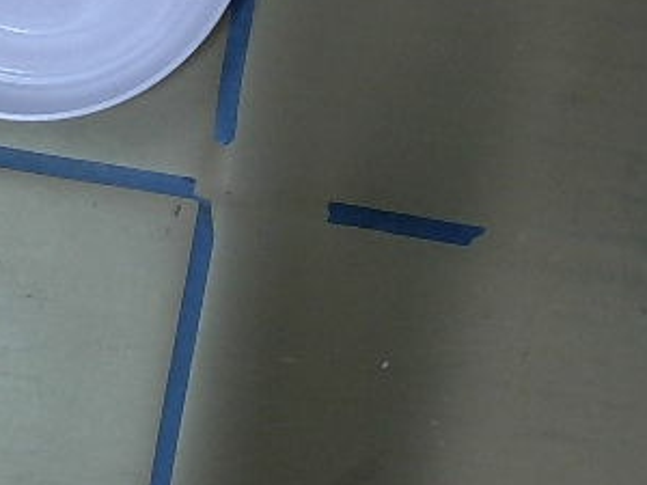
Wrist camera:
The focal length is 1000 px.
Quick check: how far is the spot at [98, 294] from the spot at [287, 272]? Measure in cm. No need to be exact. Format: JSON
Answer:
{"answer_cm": 9}
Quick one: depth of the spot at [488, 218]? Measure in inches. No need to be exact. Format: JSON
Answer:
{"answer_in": 19}
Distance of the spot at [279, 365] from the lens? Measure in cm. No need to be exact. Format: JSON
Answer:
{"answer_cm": 49}
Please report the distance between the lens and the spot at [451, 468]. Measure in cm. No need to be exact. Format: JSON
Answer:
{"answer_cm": 51}
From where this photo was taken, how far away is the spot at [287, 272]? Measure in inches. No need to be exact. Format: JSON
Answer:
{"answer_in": 19}
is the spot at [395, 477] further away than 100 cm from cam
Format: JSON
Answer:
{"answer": false}
